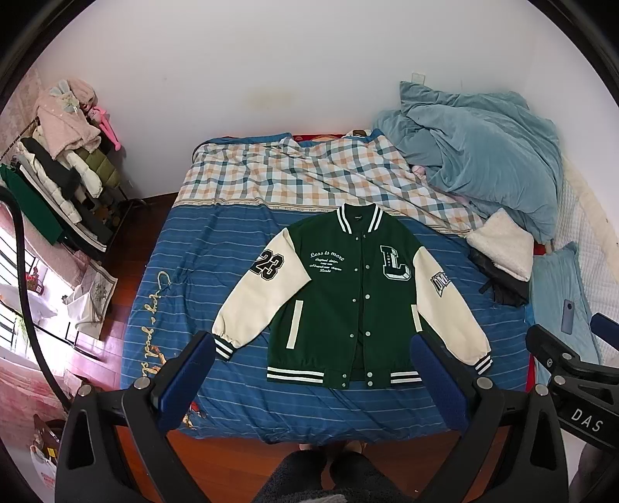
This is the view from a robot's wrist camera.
Between the checked cover located at <310, 174> and the green varsity jacket located at <341, 298>, which is nearer the lens? Reply in plain English.
I'd say the green varsity jacket.
Is the point at <290, 130> further back in the scene than the blue striped bedsheet located at <194, 279>? Answer yes or no.
yes
i need the depth for the point at <350, 142>
Reply in plain English.
Roughly 100.3 centimeters from the viewpoint.
Using depth, how far is the blue striped bedsheet located at <194, 279> from the green varsity jacket located at <341, 298>? Reply in plain English.
Estimated: 50.3 centimeters.
Between the point at <472, 136> and the checked cover located at <310, 174>, how far is it? Reply in plain English.
Straight line: 69.9 centimeters.
Compute the depth of the point at <472, 136> in camera coordinates. Reply in plain English.
It's roughly 62.9 centimeters from the lens.
How far away does the point at <496, 207> sit from the point where this was shot? Reply in plain English.
About 70.7 centimeters from the camera.
